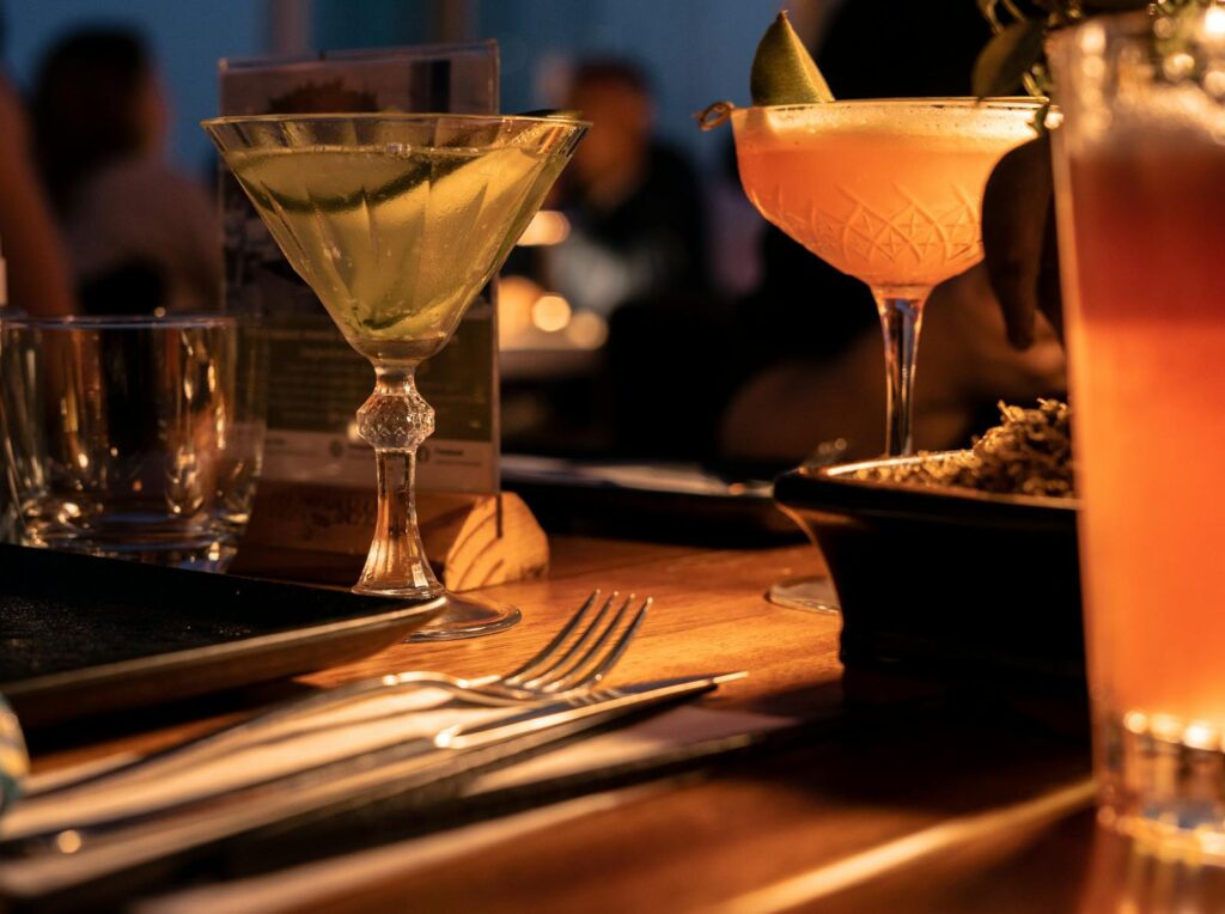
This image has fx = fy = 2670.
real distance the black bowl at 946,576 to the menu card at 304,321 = 34.4 cm
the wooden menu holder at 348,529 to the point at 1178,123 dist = 40.6 cm
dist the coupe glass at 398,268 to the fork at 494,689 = 19.7 cm
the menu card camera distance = 98.6 cm
